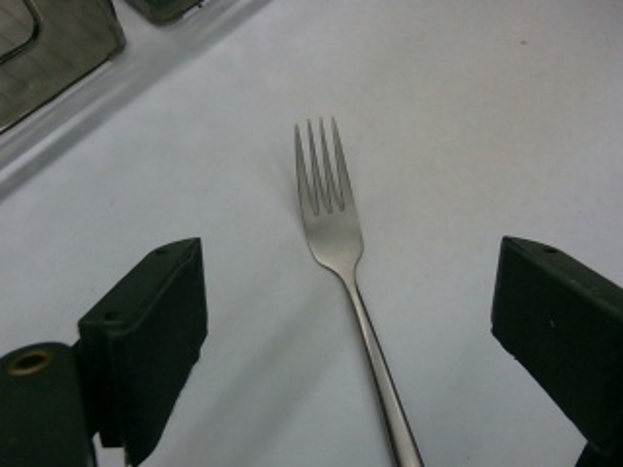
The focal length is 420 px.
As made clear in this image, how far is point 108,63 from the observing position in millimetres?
199

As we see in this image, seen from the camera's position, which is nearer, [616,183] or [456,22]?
[616,183]

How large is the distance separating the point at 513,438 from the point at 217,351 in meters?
0.120

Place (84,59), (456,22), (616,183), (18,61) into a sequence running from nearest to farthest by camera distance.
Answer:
(18,61) → (84,59) → (616,183) → (456,22)

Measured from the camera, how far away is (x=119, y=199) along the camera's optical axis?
0.178 metres

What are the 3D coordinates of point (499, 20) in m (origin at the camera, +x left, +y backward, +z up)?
(-0.106, -0.236, 0.121)

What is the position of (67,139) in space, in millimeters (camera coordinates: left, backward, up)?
(107, -184, 41)

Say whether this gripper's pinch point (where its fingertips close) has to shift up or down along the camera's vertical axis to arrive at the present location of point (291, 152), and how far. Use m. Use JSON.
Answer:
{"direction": "up", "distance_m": 0.044}

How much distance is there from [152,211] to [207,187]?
0.081 ft

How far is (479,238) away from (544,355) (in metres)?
0.114

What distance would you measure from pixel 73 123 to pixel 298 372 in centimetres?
14.6

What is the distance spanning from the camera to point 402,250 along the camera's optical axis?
0.184 m

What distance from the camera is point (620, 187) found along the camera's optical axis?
20.7 centimetres

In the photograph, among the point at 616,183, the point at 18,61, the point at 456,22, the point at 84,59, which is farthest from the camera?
the point at 456,22

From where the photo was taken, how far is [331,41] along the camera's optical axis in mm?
218

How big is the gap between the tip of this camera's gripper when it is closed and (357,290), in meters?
0.065

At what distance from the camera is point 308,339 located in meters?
0.167

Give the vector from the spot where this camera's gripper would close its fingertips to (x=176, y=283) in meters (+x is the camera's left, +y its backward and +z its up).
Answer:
(0.038, 0.032, -0.003)

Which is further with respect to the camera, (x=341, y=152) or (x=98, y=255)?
(x=341, y=152)

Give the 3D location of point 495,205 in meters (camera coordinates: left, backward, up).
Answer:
(-0.086, -0.196, 0.013)

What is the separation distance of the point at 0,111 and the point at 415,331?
7.51 inches

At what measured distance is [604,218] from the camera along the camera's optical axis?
7.89 inches

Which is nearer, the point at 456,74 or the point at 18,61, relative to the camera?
the point at 18,61

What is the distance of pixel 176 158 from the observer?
0.613ft

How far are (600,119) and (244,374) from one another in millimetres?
221

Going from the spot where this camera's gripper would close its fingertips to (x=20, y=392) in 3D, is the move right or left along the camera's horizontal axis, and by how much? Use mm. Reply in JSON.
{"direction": "left", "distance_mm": 52}

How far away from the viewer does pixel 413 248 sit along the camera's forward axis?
0.185 meters
